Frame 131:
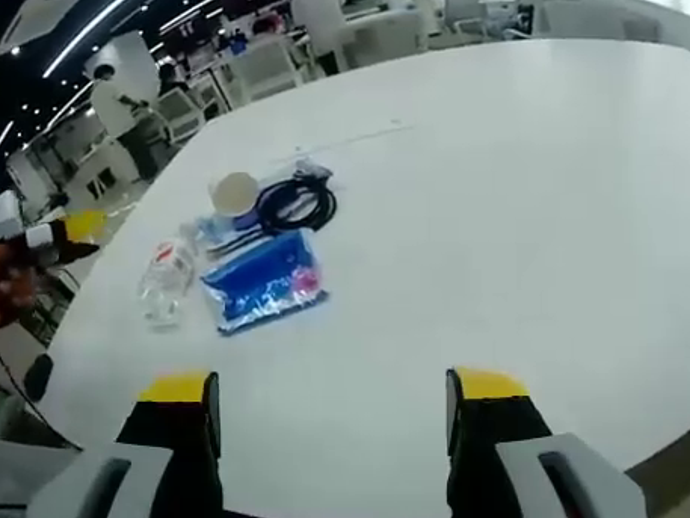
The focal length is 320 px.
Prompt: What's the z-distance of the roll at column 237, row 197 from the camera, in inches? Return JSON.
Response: {"answer_in": 17.6}

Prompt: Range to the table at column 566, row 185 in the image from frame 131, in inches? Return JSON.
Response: {"answer_in": 12.6}

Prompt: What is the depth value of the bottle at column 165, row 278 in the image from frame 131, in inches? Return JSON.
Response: {"answer_in": 14.9}

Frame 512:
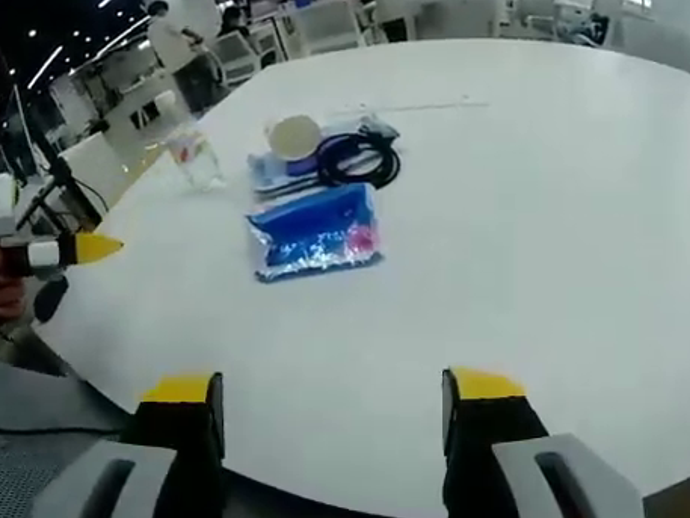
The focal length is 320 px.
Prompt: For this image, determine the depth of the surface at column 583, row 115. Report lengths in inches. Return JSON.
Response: {"answer_in": 15.7}

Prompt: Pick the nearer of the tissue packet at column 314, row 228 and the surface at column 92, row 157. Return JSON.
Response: {"answer": "tissue packet at column 314, row 228"}

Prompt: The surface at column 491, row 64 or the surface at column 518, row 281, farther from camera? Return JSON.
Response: {"answer": "surface at column 491, row 64"}

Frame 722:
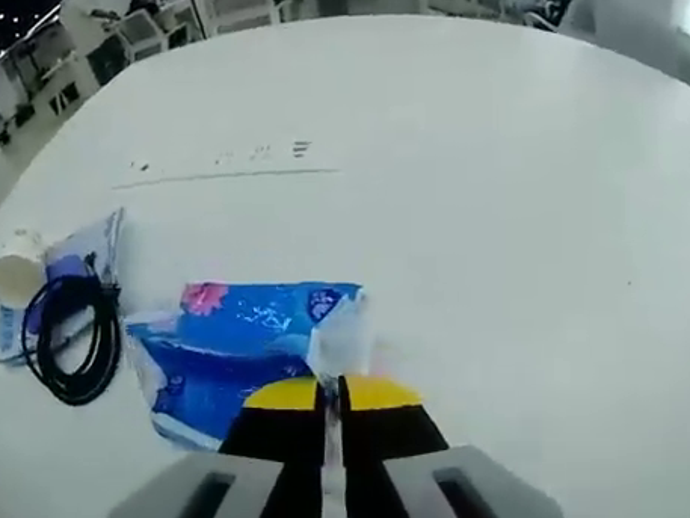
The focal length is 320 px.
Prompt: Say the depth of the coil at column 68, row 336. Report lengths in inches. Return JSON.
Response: {"answer_in": 7.6}

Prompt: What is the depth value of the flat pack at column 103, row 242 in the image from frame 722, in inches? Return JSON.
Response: {"answer_in": 9.2}

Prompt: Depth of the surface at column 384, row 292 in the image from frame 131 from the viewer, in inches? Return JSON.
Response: {"answer_in": 12.1}

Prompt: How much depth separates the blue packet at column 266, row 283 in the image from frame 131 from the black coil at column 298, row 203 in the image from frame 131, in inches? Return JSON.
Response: {"answer_in": 4.3}

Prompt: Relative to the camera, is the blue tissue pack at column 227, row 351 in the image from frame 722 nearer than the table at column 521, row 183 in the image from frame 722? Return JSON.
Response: {"answer": true}

